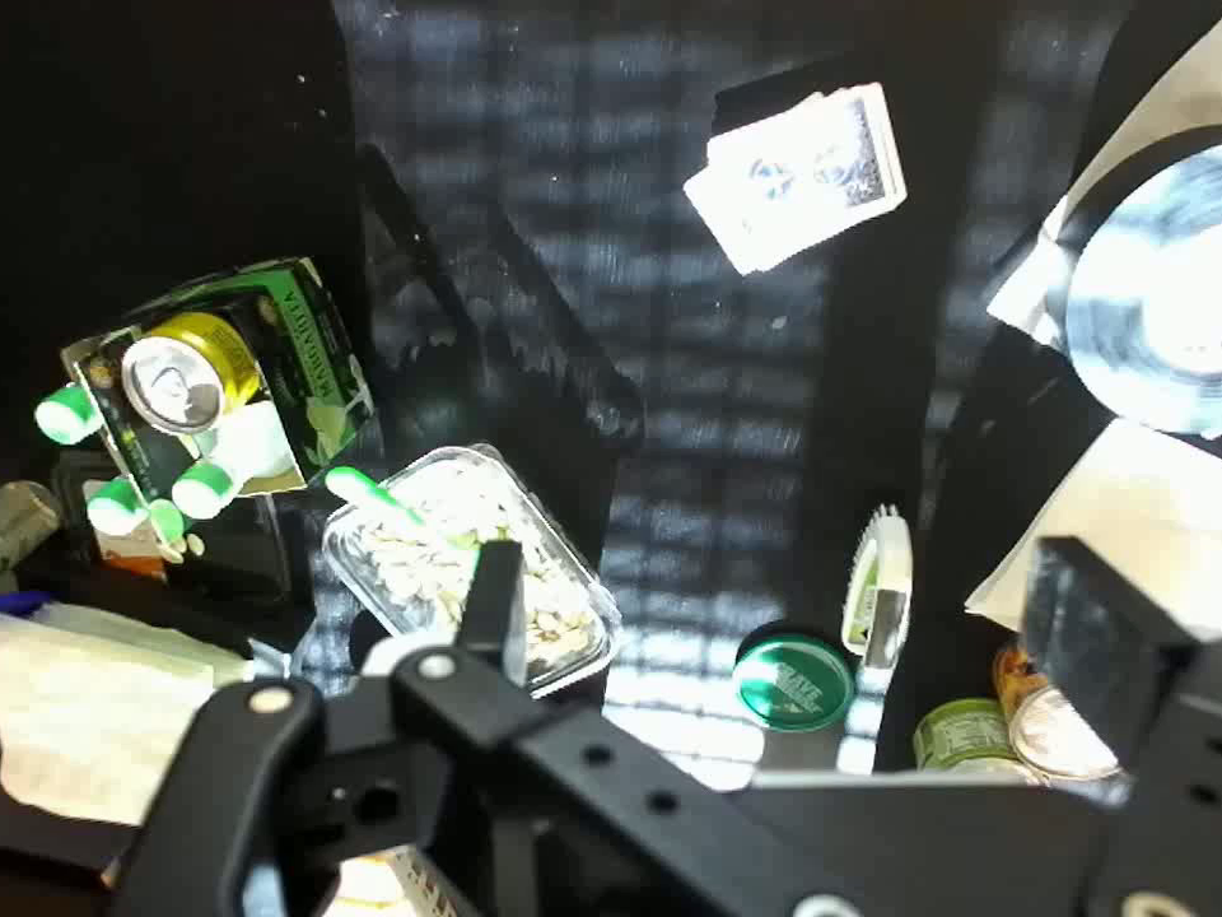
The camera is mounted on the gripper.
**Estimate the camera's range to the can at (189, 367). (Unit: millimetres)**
476 millimetres.

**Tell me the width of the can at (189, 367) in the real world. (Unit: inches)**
2.6 inches.

